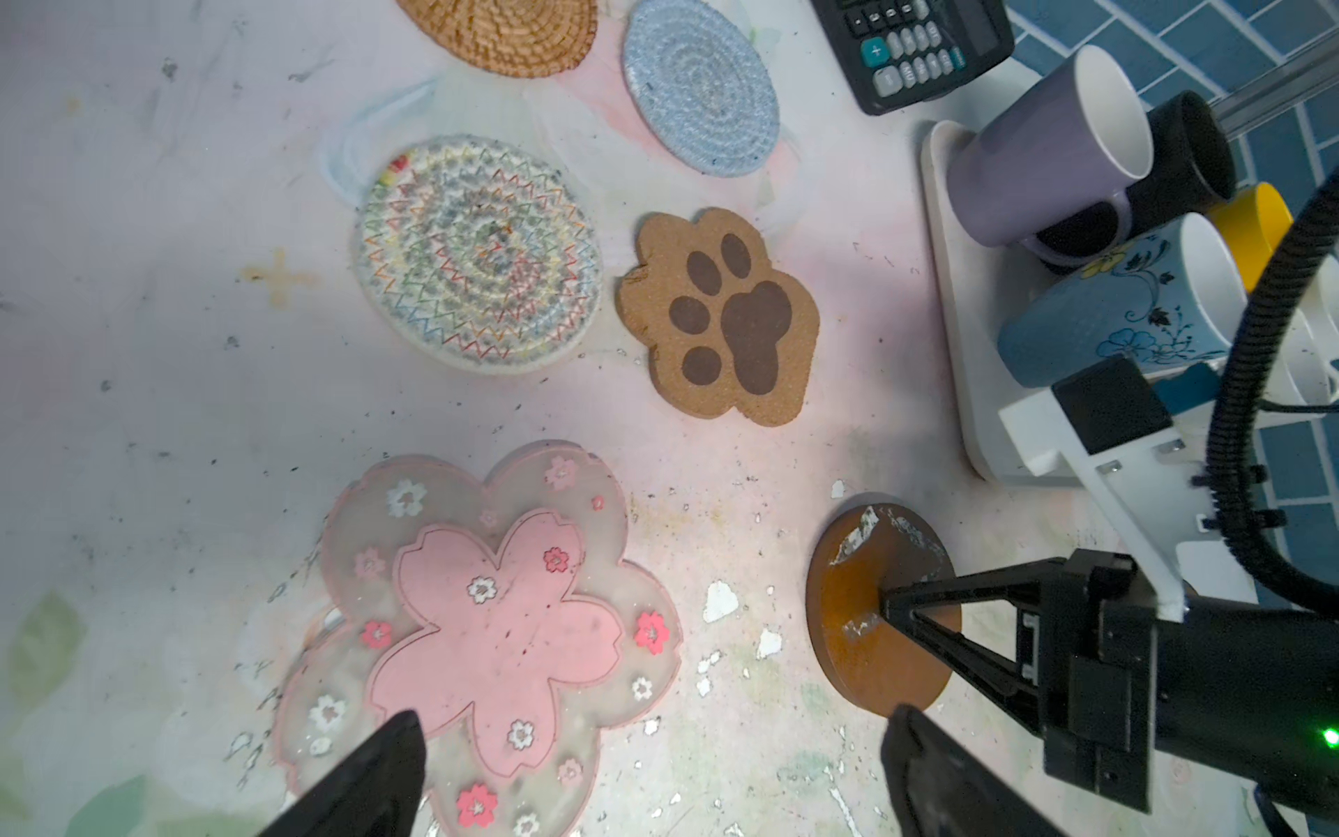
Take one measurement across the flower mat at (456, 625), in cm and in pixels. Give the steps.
Physical size ≈ 14.5 cm
Edge pixels: (327, 592), (673, 681)
Size in the image = sqrt((673 - 327)^2 + (681 - 592)^2) = 357 px
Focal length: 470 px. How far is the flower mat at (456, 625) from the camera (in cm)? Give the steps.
Depth = focal length * physical size / size in the image = 470 * 14.5 / 357 = 19.1 cm
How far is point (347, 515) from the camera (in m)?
0.176
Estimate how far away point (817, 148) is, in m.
0.317
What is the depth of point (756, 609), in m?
0.243
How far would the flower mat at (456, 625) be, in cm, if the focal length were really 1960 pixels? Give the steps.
Depth = focal length * physical size / size in the image = 1960 * 14.5 / 357 = 79.6 cm
